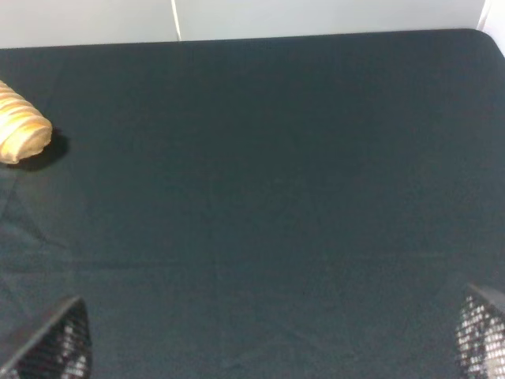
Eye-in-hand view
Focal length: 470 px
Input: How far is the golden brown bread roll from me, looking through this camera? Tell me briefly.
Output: That's 49.5 centimetres.
